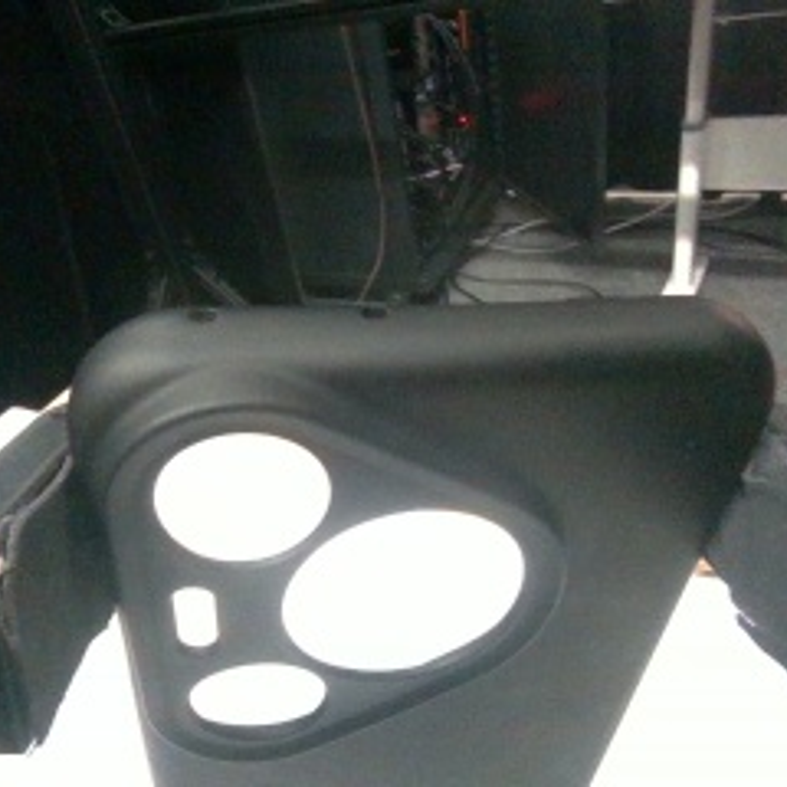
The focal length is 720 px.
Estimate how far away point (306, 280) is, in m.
1.705
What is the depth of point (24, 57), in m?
1.266
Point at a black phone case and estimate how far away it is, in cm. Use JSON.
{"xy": [421, 559], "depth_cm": 8.4}
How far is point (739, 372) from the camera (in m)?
0.078
